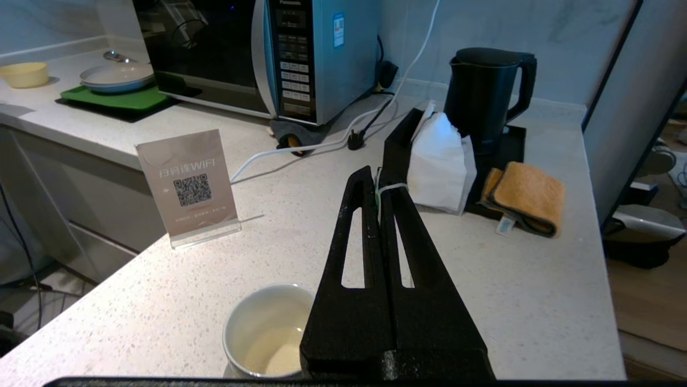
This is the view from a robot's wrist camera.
further back: the black tray at (502, 161) or the spot at (304, 277): black tray at (502, 161)
dist the spot at (434, 155) to the black tray at (502, 161) (mm): 204
closer to camera (the spot at (637, 266) vs the spot at (434, 155)): spot at (434, 155)
depth of the spot at (352, 58) (mm): 796
